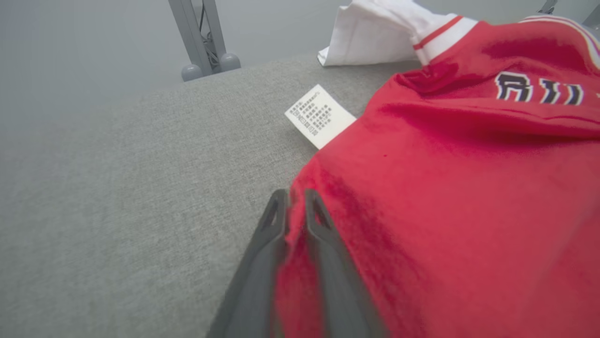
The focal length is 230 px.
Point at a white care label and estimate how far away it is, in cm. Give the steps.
Pixel: (317, 115)
Edge pixels: (302, 133), (336, 101)
Span in the image = √((336 − 302)² + (133 − 101)²) = 47 px
True span ≈ 2.4 cm
Depth = focal length × true span / span in the image = 230 × 2.4 / 47 = 11.7 cm
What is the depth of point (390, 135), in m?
0.107
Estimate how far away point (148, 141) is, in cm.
14.5
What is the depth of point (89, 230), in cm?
10.6
